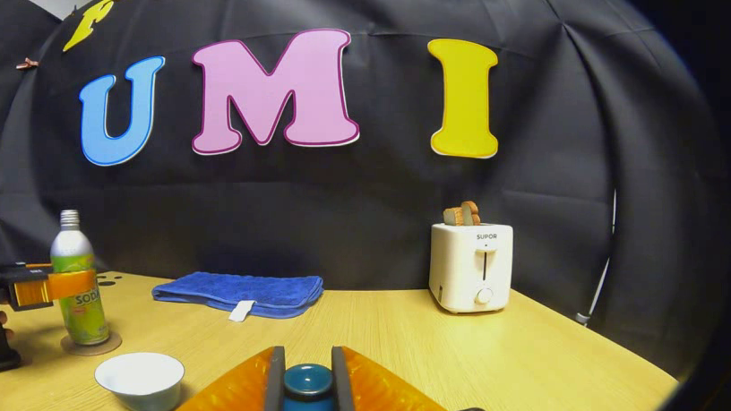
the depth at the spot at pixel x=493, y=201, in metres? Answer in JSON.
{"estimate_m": 0.602}
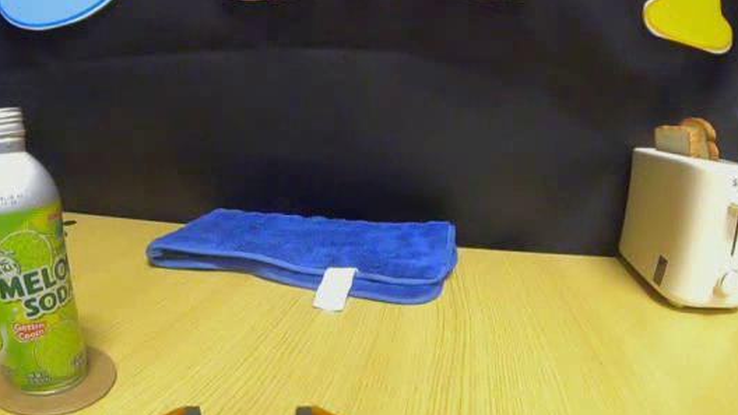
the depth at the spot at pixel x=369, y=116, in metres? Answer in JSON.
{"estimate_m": 0.578}
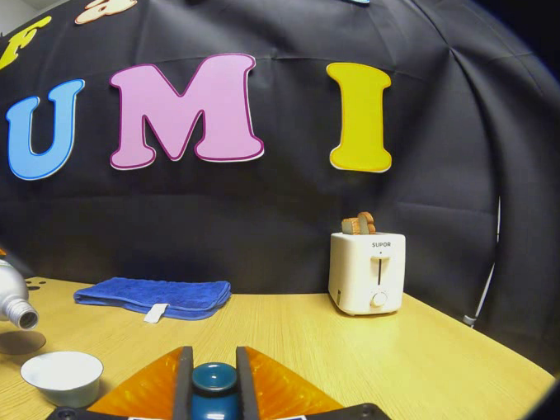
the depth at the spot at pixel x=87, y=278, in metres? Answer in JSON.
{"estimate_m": 0.614}
